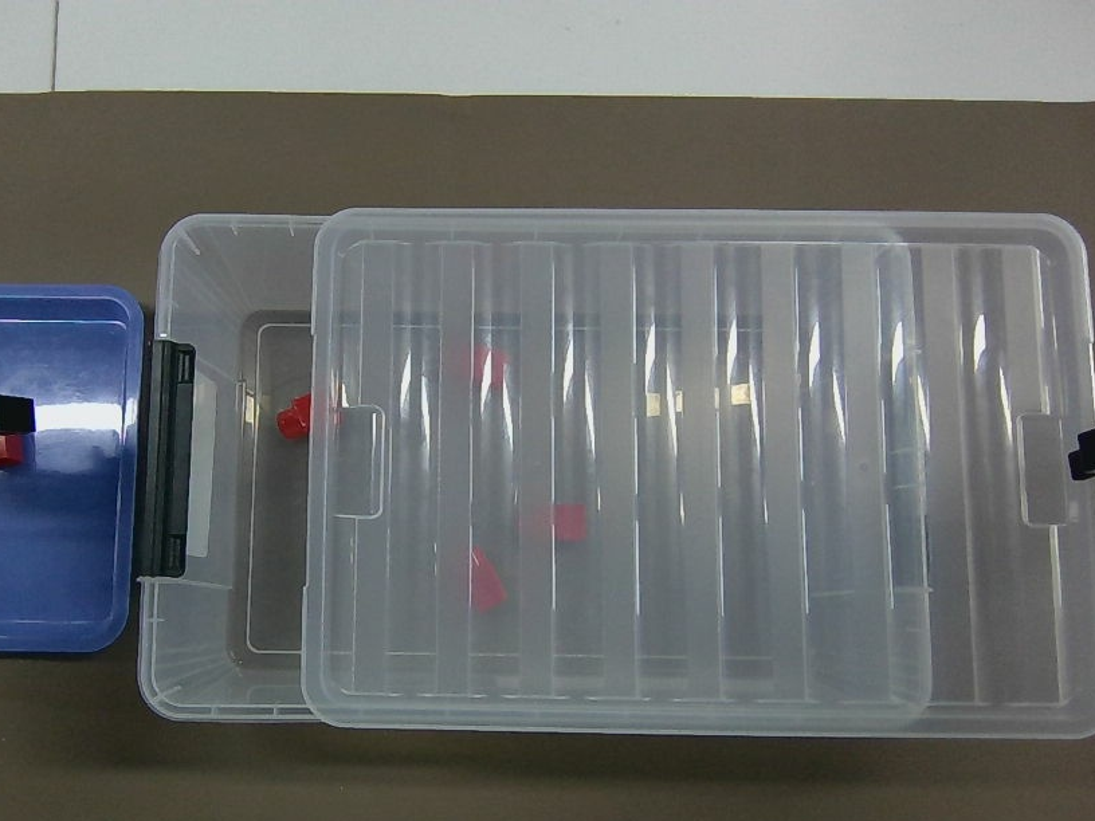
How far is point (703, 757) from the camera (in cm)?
83.5
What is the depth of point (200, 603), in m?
0.845
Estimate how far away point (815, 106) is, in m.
0.892
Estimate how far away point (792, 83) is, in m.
0.904
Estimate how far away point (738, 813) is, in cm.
82.0
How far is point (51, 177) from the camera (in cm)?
88.7
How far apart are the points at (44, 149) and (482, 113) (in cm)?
42.6
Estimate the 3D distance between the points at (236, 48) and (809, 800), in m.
0.894
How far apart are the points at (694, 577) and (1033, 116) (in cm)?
62.4
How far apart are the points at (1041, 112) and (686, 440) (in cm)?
56.5
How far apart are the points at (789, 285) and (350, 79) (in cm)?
47.8
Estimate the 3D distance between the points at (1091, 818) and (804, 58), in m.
0.758
